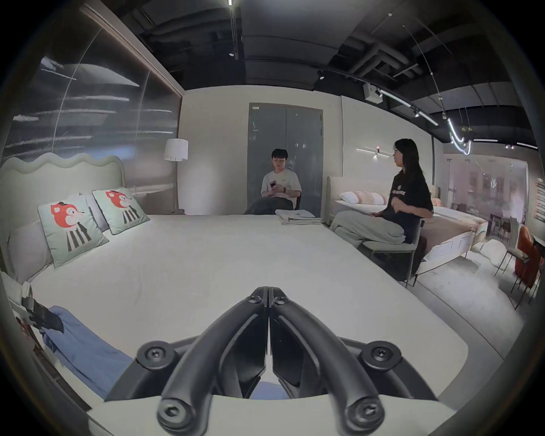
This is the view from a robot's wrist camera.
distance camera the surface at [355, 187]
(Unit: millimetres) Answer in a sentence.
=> From where the picture was taken, the surface at [355, 187] is about 2853 mm away.
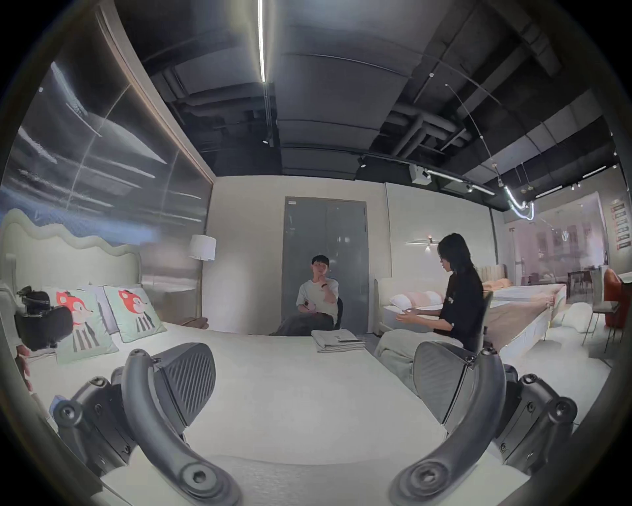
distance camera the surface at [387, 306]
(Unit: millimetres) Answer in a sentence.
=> From where the picture was taken, the surface at [387, 306] is about 2742 mm away.
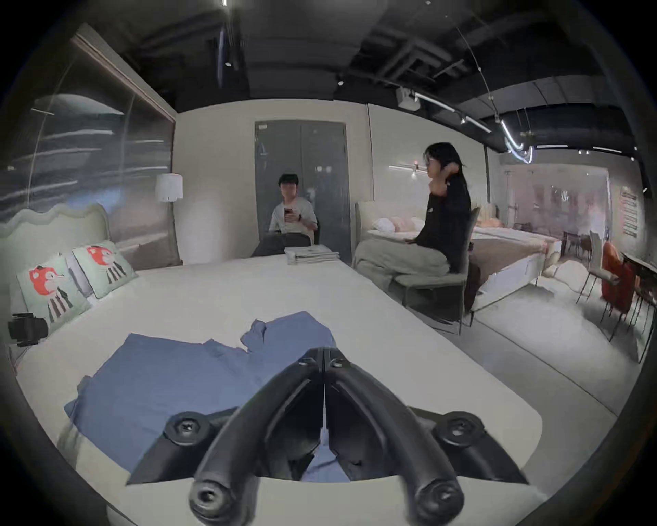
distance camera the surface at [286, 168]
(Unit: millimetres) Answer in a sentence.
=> From where the picture was taken, the surface at [286, 168] is about 2656 mm away.
